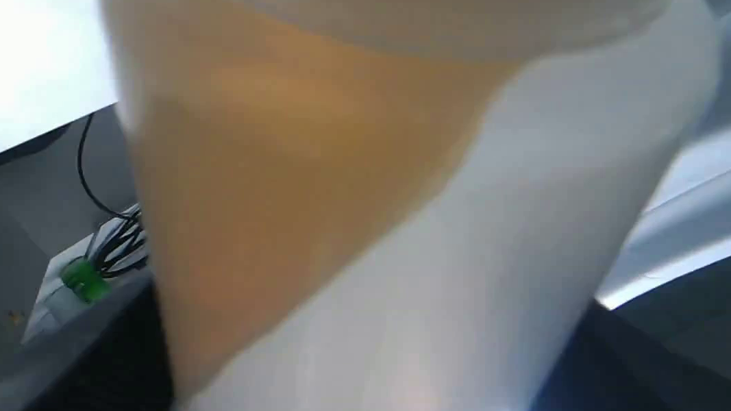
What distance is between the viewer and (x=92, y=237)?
1.712m

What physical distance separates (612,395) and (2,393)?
0.075 meters

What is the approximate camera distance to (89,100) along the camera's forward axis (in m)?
0.498

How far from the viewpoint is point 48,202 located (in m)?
1.691

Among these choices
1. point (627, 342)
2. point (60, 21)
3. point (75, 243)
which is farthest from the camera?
point (75, 243)

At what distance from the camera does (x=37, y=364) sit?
79mm

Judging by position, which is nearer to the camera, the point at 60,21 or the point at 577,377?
the point at 577,377

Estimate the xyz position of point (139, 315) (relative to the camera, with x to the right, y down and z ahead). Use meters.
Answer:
(-0.035, 0.017, 0.096)

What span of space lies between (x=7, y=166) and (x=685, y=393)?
1944 millimetres

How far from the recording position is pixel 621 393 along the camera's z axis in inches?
3.17

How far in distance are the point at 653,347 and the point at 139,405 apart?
77mm

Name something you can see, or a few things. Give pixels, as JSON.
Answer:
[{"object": "bottle", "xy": [383, 208]}]

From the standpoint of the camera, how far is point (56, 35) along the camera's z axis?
395 millimetres

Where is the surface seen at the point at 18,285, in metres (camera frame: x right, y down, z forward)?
(-1.052, 0.242, 1.846)

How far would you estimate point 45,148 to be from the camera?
5.734 ft

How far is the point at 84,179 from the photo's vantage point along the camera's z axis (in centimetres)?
174.7

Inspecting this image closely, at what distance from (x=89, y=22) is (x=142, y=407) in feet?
1.245
